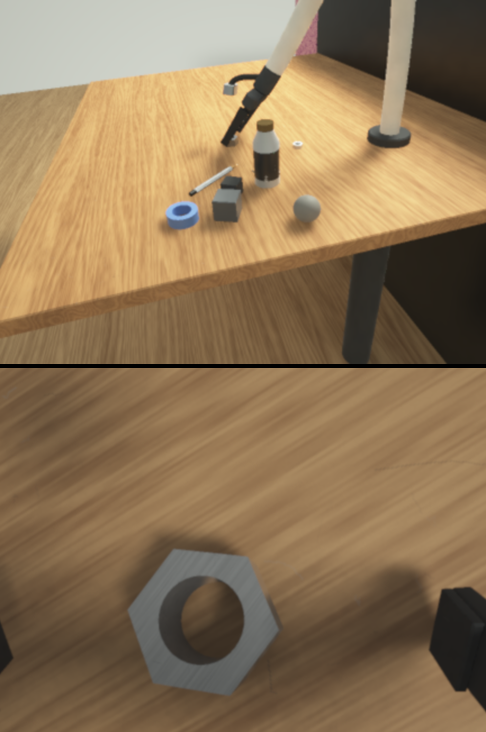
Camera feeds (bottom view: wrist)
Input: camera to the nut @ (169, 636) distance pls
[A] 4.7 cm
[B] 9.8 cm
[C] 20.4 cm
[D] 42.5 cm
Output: [B] 9.8 cm
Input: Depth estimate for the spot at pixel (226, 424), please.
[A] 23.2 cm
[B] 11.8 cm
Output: [B] 11.8 cm
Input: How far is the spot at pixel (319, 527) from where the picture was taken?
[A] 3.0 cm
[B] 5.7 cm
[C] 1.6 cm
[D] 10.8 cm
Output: [D] 10.8 cm
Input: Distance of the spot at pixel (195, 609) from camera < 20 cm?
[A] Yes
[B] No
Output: [A] Yes
